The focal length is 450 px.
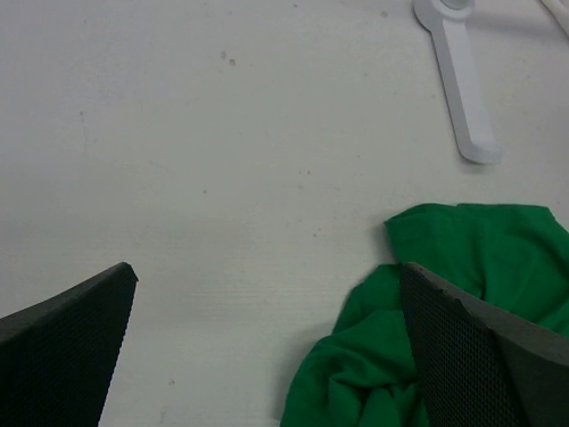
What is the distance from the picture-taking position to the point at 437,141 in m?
0.44

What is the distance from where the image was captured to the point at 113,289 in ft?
0.42

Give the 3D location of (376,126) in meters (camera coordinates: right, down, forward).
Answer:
(0.089, -0.084, 0.432)

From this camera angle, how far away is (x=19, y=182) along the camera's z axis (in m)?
0.35

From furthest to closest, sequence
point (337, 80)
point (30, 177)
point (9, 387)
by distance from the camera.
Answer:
point (337, 80)
point (30, 177)
point (9, 387)

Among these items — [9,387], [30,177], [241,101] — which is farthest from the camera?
[241,101]

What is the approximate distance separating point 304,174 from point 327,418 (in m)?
0.20

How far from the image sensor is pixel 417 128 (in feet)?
1.45

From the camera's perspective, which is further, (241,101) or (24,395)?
(241,101)

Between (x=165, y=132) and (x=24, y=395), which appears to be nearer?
(x=24, y=395)

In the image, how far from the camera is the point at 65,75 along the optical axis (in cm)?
38.3

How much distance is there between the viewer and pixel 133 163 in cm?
37.3

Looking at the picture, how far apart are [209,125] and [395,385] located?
0.26 m

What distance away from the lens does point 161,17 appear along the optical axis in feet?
1.38

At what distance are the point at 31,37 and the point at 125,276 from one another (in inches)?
13.69

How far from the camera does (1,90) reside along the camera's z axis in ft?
1.21

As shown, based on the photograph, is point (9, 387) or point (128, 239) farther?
point (128, 239)

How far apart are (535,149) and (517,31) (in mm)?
150

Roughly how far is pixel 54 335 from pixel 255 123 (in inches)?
12.97

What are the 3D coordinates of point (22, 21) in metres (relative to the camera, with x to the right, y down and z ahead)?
(-0.231, -0.169, 0.389)

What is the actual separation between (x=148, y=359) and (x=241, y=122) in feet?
0.71

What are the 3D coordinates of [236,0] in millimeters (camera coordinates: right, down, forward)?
(-48, -212, 442)

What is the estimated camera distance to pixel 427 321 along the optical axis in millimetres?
122
